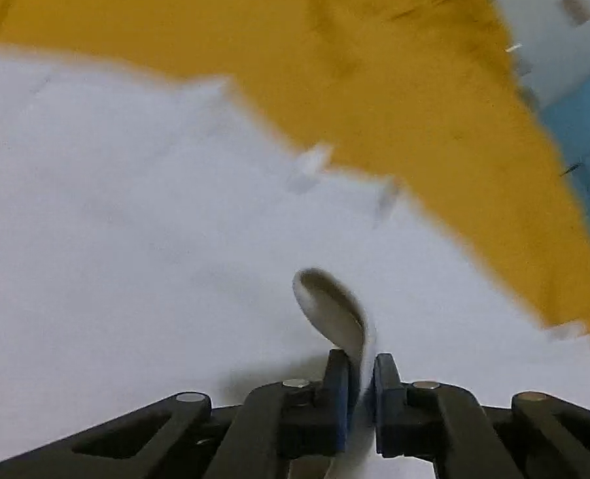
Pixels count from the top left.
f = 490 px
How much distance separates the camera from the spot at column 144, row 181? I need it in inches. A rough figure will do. 9 inches.
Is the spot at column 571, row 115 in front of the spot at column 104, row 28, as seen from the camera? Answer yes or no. No.
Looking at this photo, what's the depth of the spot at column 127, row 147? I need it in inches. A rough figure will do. 9 inches.
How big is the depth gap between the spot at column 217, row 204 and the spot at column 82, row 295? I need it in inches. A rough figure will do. 3 inches.
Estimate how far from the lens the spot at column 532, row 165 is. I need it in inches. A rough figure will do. 30 inches.
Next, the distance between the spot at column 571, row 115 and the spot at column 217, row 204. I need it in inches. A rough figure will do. 84 inches.
